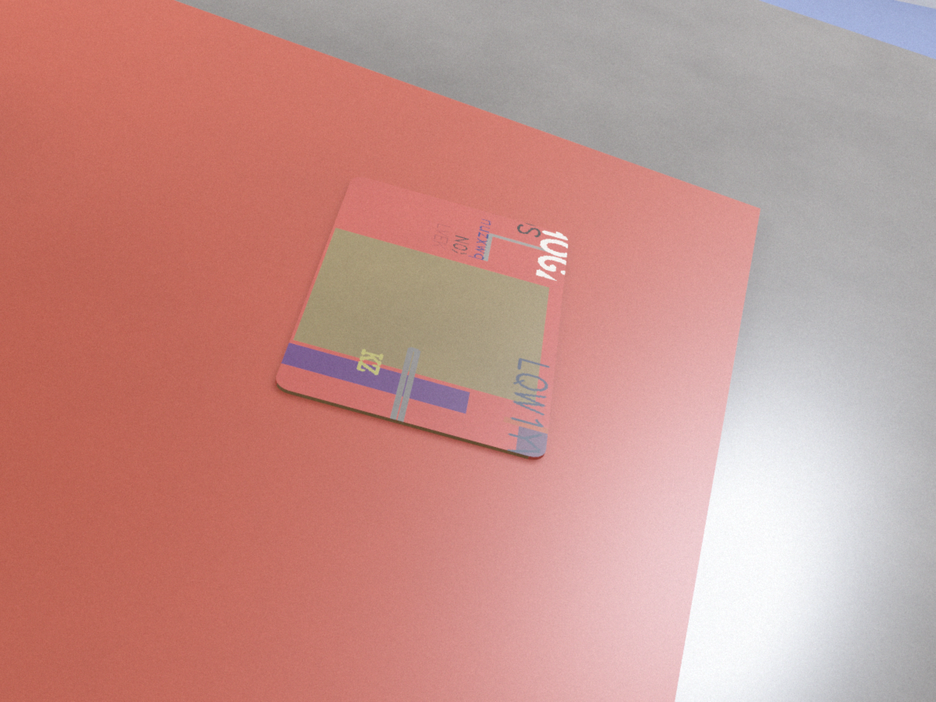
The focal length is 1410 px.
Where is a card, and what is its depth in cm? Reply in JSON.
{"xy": [433, 319], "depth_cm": 29.9}
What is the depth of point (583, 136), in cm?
39.3
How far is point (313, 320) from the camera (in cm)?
28.8
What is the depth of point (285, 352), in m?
0.278
